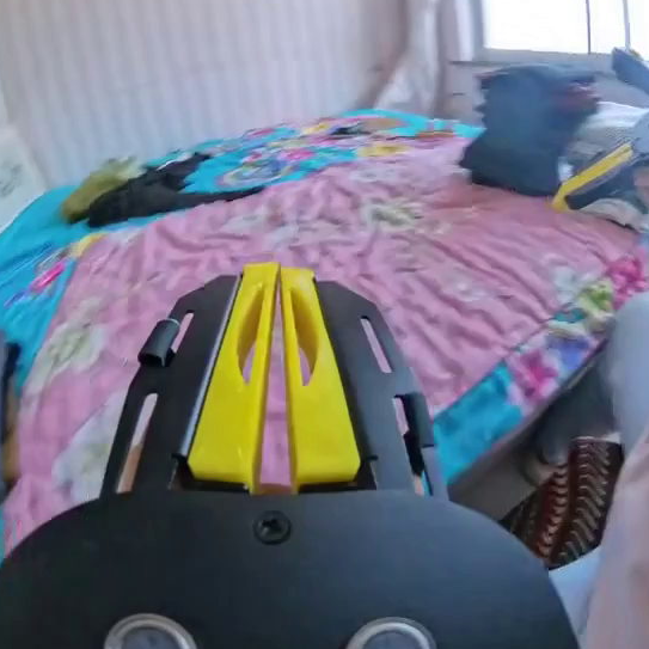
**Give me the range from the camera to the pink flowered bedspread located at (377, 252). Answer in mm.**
795 mm.

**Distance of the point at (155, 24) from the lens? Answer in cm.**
153.2 cm.

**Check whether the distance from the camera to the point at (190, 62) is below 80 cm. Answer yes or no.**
No.

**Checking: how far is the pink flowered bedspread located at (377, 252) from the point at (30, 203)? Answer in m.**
2.276 m.

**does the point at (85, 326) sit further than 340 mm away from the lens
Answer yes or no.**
Yes.

